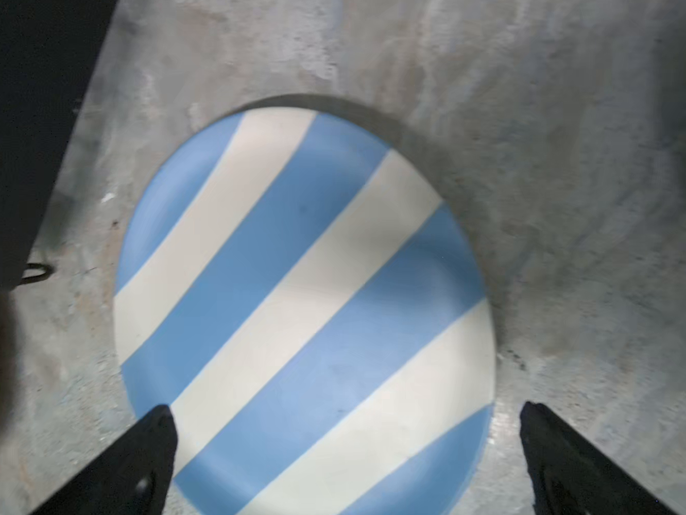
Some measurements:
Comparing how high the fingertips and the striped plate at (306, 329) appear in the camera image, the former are lower.
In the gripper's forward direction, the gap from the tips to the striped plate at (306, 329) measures 7 centimetres.
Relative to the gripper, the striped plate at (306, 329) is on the left.
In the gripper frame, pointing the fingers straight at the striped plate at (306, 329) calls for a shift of 2 centimetres left and 3 centimetres down.
